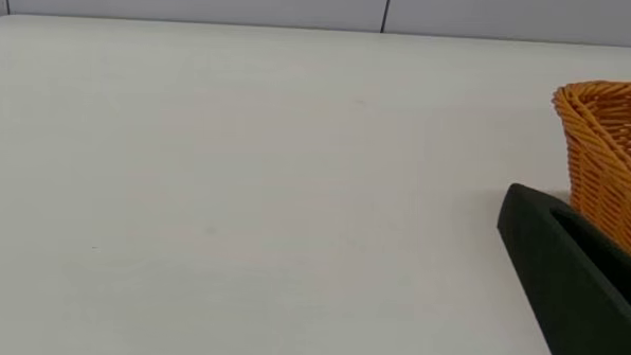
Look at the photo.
[request] Give the depth of the point at (415, 30) relative to the camera. [millimeters] Number only.
[reply] 766
[request] I'd like the distance from the camera to the point at (167, 322). [millimeters] Number only.
[reply] 380
[request] What depth does the camera see the point at (83, 295) at in millimeters? Number only.
[reply] 385
[request] how far is the point at (299, 241) from the point at (512, 160) in real life
[millimeters] Number only.
[reply] 220
[request] How far back from the lens is the point at (512, 160) in millimeters? Number only.
[reply] 590
[request] Does the point at (299, 241) lie farther from the camera than the point at (542, 77)?
[reply] No.
